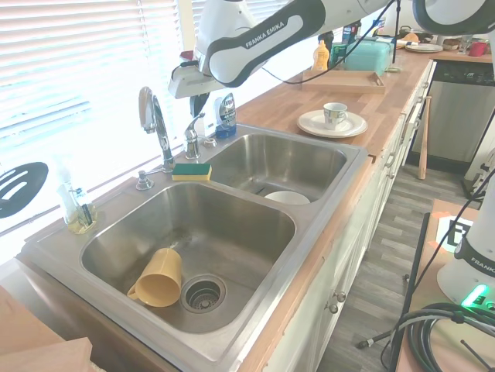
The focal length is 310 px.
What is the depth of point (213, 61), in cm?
61.4
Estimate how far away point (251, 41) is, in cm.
57.0
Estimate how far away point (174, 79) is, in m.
0.737
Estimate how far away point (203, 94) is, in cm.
83.7
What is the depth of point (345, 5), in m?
0.514
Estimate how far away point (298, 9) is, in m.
0.517
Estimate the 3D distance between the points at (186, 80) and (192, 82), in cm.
2.5
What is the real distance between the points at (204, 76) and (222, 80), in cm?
15.4
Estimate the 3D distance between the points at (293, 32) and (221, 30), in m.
0.197
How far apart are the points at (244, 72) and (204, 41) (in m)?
0.162
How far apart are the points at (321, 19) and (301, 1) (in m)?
0.044
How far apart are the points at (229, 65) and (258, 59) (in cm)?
6.0
